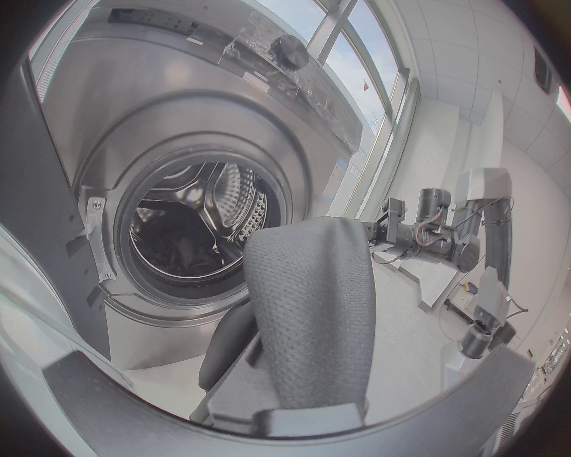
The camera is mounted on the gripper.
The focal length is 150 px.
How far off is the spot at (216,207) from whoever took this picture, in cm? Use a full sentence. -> Measured from the camera, the spot at (216,207) is 52.6 centimetres away.
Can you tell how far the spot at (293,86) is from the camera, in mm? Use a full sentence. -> The camera sees the spot at (293,86) at a depth of 185 millimetres.
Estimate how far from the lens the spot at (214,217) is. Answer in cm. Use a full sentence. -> Seen from the camera, the spot at (214,217) lies at a depth of 53.5 centimetres.
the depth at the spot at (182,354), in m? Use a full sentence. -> The depth of the spot at (182,354) is 0.342 metres.
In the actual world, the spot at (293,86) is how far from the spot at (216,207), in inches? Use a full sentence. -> The vector from the spot at (293,86) to the spot at (216,207) has a length of 17.9 inches.
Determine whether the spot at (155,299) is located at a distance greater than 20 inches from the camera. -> no
